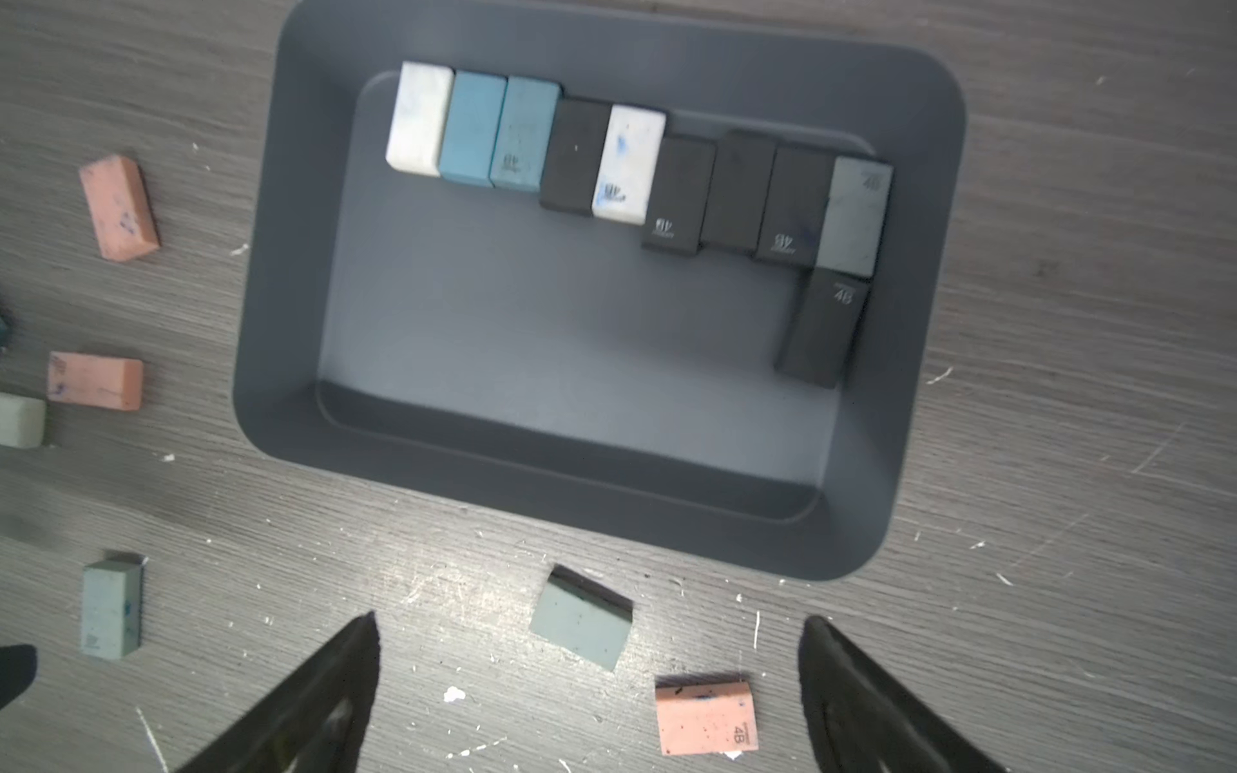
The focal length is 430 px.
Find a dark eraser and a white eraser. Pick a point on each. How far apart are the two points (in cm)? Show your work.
Dark eraser: pixel (685, 156), depth ≈ 18.9 cm
White eraser: pixel (422, 98), depth ≈ 20.0 cm
Offset across the image ≈ 12.3 cm
Depth offset = 20.0 − 18.9 = 1.1 cm
Straight-line distance = √(offset across the image² + depth offset²) = √(12.3² + 1.1²) = 12.3 cm
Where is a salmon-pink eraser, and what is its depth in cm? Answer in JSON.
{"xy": [113, 186], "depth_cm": 22.5}
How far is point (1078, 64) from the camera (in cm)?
18.4
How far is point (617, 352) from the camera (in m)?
0.206
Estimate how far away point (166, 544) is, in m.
0.240
